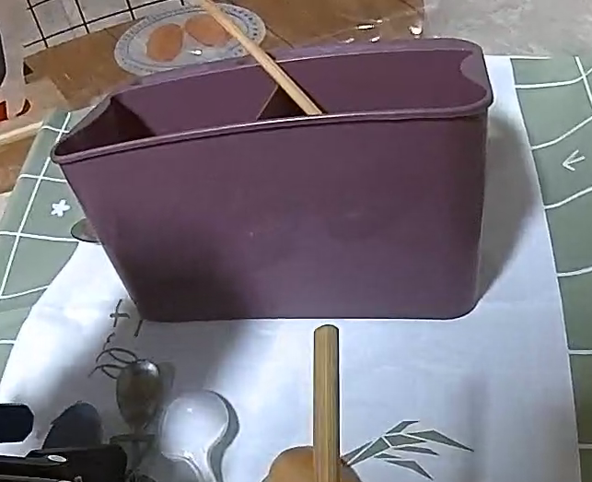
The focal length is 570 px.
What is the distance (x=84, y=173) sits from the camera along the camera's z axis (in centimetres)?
24.0

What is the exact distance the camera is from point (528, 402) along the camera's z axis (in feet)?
0.691

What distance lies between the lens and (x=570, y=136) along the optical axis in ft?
0.991

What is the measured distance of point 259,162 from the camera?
224 millimetres

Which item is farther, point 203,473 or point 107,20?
point 107,20

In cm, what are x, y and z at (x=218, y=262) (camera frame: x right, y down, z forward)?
(-3.6, 0.9, 26.2)

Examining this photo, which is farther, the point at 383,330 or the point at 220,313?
the point at 220,313

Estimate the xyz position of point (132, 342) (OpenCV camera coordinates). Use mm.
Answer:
(-87, 51, 289)

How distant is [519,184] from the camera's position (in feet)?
1.010

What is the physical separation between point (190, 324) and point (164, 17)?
23.1 cm

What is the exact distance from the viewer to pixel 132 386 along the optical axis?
10.27 inches

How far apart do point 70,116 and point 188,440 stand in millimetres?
308

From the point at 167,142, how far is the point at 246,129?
0.109ft

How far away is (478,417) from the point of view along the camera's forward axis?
211mm

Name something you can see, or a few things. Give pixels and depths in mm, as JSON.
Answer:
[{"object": "wooden chopstick", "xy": [327, 417], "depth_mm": 124}, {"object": "purple divided holder", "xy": [275, 217], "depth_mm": 240}]

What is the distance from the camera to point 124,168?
235mm

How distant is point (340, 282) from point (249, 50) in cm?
12.4

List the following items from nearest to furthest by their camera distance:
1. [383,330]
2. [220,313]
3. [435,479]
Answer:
[435,479], [383,330], [220,313]
